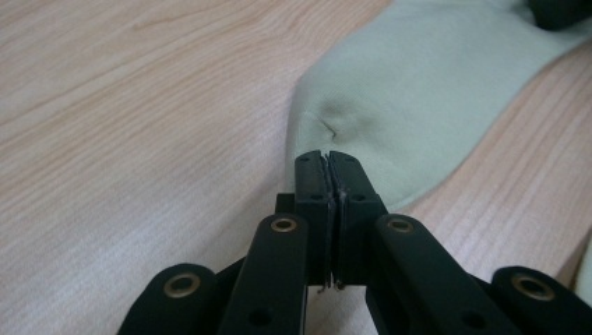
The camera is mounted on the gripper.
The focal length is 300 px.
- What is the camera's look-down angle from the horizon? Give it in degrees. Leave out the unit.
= 66
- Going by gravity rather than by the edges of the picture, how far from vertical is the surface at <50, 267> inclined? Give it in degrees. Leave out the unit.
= 90
